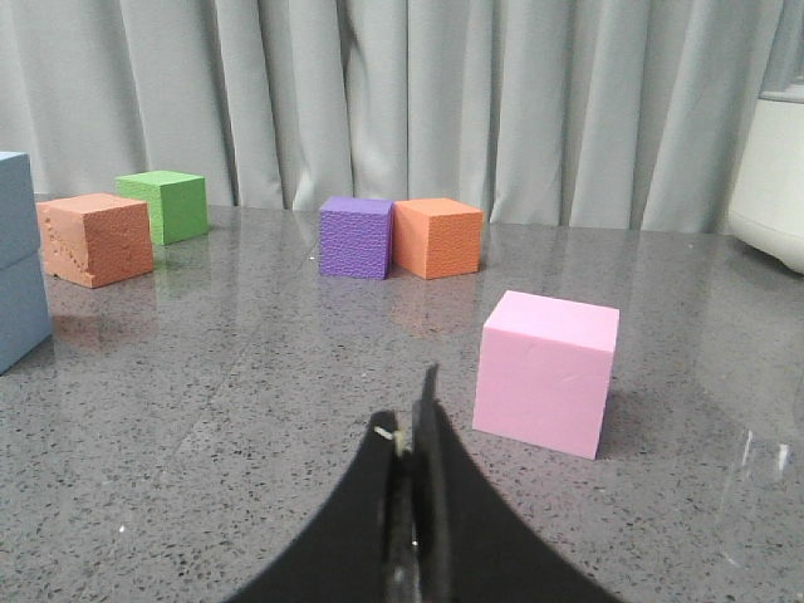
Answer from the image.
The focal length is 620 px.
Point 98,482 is 0.000 metres above the counter.
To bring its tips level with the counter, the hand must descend 0.109 metres.
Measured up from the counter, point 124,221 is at 0.048 metres.
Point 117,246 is 0.029 metres above the counter.
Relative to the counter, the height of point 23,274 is 0.048 metres.
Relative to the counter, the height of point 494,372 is 0.036 metres.
